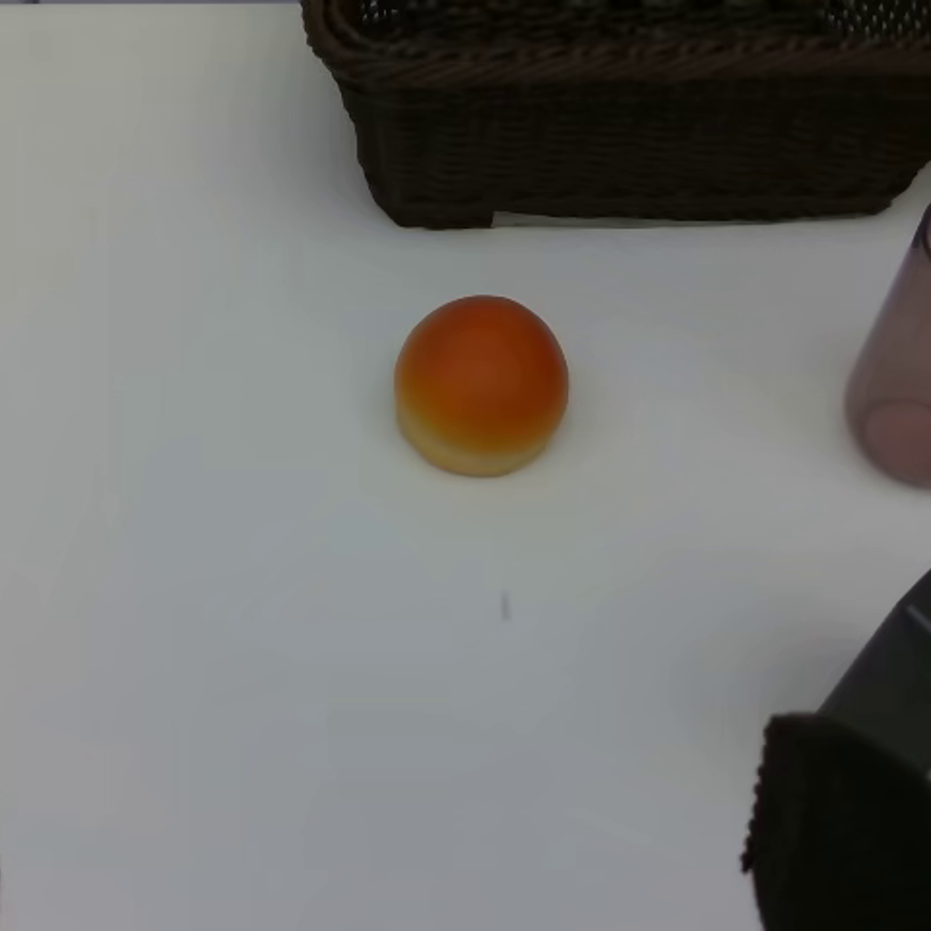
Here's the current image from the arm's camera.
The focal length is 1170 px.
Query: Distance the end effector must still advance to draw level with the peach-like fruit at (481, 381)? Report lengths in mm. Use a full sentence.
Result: The approach-axis offset between the TCP and the peach-like fruit at (481, 381) is 300 mm.
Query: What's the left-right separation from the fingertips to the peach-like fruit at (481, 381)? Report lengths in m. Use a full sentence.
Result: Compared with the fingertips, the peach-like fruit at (481, 381) sits off to the side by 0.050 m to the right.
